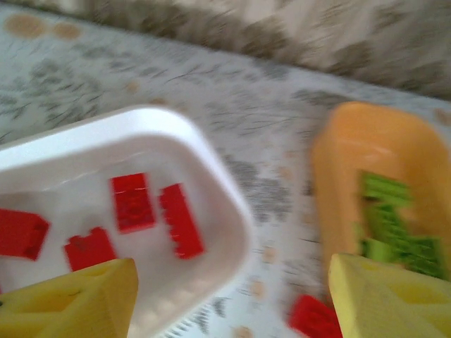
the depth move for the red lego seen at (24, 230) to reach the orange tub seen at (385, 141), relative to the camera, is farther
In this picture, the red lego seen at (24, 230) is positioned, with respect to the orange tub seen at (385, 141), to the left.
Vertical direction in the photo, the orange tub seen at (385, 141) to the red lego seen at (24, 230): down.
